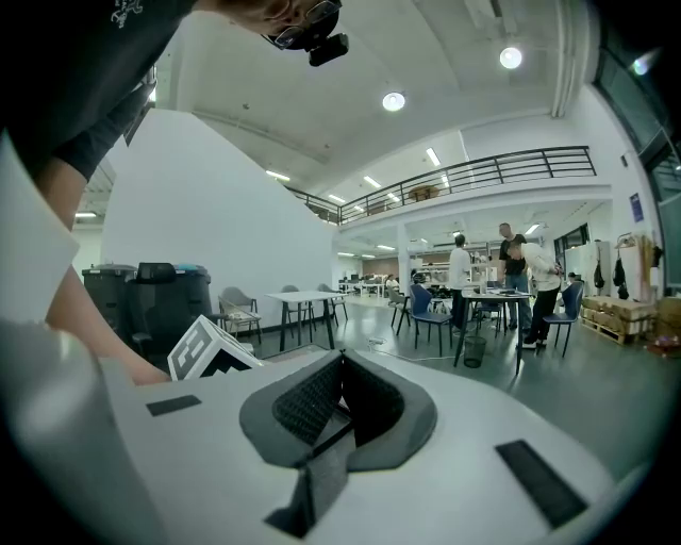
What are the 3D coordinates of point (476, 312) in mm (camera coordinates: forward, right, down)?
(2597, 2651, 810)

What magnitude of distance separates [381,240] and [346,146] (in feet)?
12.349

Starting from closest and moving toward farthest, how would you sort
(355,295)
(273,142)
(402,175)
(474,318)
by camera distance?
(474,318) < (273,142) < (402,175) < (355,295)

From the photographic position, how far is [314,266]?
3.169 m

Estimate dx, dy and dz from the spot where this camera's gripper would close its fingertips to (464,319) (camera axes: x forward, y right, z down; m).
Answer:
(1.251, 1.238, 0.434)

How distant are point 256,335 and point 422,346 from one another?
2424 millimetres

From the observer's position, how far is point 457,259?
7.613 feet

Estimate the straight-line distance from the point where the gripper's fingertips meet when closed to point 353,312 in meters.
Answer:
4.309

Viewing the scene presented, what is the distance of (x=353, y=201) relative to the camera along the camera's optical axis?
210.20 inches

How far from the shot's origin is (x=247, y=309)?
2.191 metres

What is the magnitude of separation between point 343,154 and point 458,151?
4.226m

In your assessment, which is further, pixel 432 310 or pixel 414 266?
pixel 414 266

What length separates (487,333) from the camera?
73.48 inches

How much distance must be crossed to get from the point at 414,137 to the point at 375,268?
5.909 meters

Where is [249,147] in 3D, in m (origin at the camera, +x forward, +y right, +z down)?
(4.608, -3.421, -4.596)

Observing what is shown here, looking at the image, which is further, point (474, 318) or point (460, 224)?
point (460, 224)

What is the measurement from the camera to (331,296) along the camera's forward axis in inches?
63.91

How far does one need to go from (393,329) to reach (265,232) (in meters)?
2.729

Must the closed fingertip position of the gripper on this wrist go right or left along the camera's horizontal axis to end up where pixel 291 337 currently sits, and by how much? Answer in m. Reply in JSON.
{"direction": "left", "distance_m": 0.750}

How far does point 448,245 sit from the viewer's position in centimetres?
570.1

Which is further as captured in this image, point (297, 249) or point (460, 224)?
point (460, 224)

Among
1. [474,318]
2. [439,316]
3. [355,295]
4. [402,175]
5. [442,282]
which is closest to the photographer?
[439,316]

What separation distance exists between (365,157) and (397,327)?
5.280 meters

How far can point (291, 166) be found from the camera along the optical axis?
5955 millimetres

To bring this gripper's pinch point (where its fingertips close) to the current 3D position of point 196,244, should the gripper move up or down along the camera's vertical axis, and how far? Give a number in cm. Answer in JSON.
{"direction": "up", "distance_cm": 41.7}

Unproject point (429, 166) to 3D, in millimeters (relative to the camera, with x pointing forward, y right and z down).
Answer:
(5326, 3497, -4204)

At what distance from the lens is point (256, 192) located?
91.21 inches
